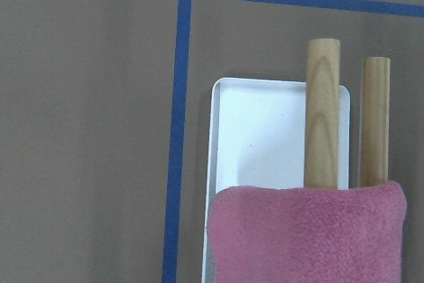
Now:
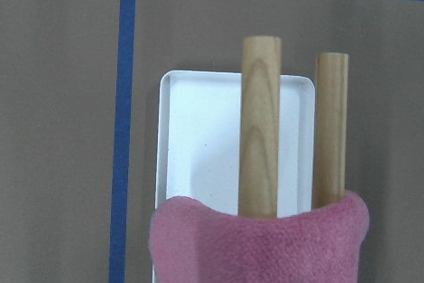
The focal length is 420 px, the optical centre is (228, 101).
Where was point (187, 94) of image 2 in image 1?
[235, 99]
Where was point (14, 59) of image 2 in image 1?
[85, 66]
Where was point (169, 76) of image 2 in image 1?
[219, 83]
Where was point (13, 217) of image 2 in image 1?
[80, 207]
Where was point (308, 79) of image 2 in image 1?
[344, 87]
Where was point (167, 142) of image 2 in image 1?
[217, 142]
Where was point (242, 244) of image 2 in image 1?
[311, 209]
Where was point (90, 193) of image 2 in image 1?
[148, 186]
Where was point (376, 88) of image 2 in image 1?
[404, 97]
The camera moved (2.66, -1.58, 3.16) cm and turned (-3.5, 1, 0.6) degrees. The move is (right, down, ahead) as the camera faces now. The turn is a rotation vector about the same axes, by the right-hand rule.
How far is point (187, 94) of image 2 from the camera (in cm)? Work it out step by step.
Match in image 1: (235, 99)
Lens distortion: small
Without the rotation = (235, 99) rotated by (3.5, -1, -0.6) degrees = (228, 73)
Parallax in x = 228 - 187 = 41 px
Pixels from centre = 228 - 228 = 0 px
Depth = (focal length * move right - pixels from centre * move ahead) / parallax = (420 * 2.66 - 0 * 3.16) / 41 = (1117.2 - 0) / 41 = 1117.2 / 41 = 27.2 cm
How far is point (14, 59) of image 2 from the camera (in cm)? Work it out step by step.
Match in image 1: (85, 66)
Lens distortion: small
Without the rotation = (85, 66) rotated by (3.5, -1, -0.6) degrees = (75, 41)
Parallax in x = 75 - 14 = 61 px
Pixels from centre = 75 - 228 = -153 px
Depth = (focal length * move right - pixels from centre * move ahead) / parallax = (420 * 2.66 - (-153) * 3.16) / 61 = (1117.2 - (-483.48)) / 61 = 1600.68 / 61 = 26.2 cm
